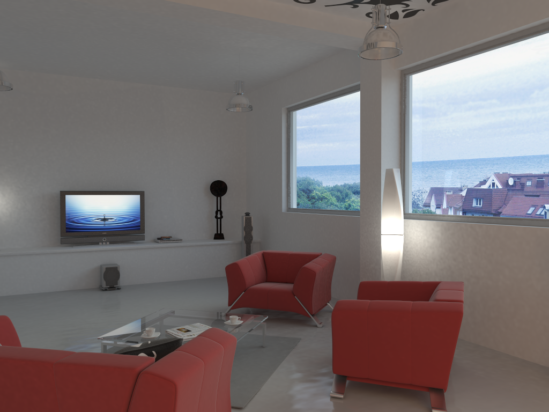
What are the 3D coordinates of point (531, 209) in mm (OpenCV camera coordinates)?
(2354, 32, 4353)

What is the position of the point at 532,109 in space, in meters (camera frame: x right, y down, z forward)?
(2.35, -0.88, 4.33)

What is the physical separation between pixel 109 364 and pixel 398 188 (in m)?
3.85

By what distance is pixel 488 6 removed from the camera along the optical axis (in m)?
4.58

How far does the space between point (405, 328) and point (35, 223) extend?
659cm

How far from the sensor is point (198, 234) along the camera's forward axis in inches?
359

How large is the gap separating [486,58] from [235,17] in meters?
2.56

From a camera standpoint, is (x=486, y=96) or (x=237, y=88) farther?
(x=237, y=88)

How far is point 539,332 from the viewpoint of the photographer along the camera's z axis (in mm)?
4164

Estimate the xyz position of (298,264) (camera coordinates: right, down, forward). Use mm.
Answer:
(306, 747, 6103)

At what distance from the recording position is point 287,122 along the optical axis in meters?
8.26

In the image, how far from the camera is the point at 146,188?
8.63 m

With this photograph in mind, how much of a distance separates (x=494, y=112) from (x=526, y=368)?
239 cm

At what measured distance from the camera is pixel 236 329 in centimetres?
424

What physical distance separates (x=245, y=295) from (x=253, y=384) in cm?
197

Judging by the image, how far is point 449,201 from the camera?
5192mm

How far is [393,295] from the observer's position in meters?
4.27

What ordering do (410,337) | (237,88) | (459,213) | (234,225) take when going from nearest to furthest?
(410,337) → (459,213) → (237,88) → (234,225)

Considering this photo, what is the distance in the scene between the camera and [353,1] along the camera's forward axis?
494 cm

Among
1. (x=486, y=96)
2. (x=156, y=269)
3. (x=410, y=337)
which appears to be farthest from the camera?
(x=156, y=269)

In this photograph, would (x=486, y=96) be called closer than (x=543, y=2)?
No

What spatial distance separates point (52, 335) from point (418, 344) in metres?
3.83

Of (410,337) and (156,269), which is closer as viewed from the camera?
(410,337)
